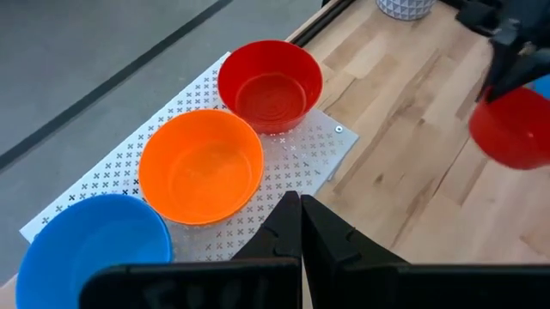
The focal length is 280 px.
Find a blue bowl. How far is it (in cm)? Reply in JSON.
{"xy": [107, 233], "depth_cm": 27.5}
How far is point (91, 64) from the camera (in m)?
1.653
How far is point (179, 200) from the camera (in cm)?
29.1
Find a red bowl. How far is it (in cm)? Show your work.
Location: (270, 77)
Edge pixels: (233, 52), (307, 112)
Size in the image = sqrt((307 - 233)**2 + (112 - 52)**2) = 95 px
True size ~ 11.3 cm
Distance = focal length * true size / size in the image = 280 * 11.3 / 95 = 33.3 cm
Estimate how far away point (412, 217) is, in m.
0.434
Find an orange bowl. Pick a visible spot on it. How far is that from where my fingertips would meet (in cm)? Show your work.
Where the fingertips would meet: at (303, 205), depth ~ 11.0 cm
Orange bowl: at (201, 164), depth ~ 30.9 cm
Ahead = object depth - fingertip depth = 30.9 - 11.0 = 19.9 cm
Right of the fingertips ~ -9.4 cm
Down from the fingertips ~ -1.1 cm
Straight-line distance = sqrt(ahead**2 + right**2 + down**2) = sqrt(19.9**2 + (-9.4)**2 + (-1.1)**2) = 22.0 cm
